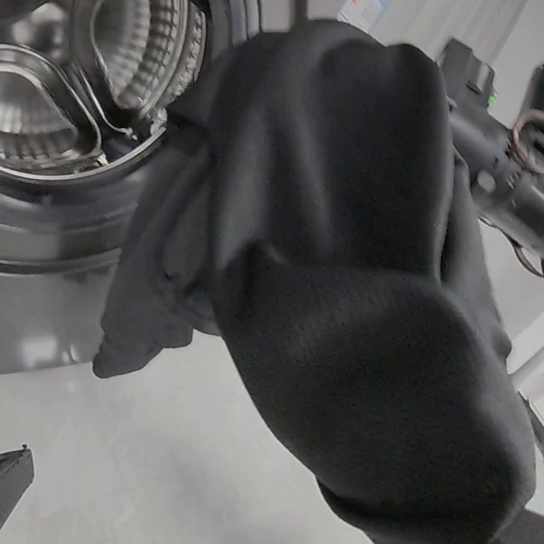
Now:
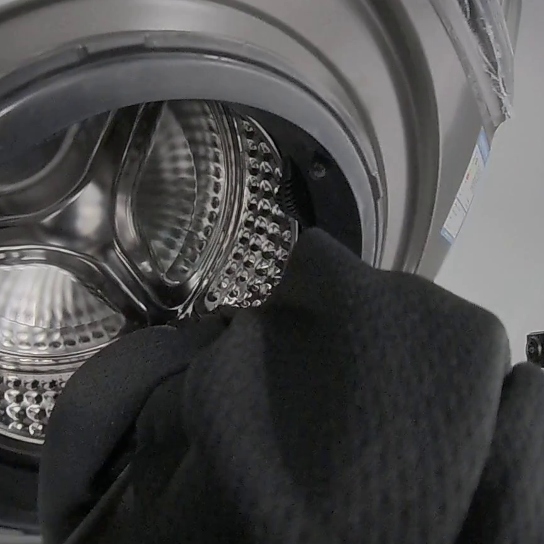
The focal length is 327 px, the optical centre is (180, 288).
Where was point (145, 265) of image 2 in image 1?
[99, 87]
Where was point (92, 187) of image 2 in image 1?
[57, 8]
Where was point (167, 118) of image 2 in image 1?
out of view
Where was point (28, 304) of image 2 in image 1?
out of view
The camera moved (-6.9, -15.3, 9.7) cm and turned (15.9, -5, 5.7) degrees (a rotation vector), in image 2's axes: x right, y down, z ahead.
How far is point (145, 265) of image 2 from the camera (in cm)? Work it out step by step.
Match in image 1: (99, 87)
Lens distortion: too large to triangulate
Depth by eye ~ 49.6 cm
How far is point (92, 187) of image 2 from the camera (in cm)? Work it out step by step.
Match in image 1: (57, 8)
Lens distortion: too large to triangulate
Depth by eye ~ 40.6 cm
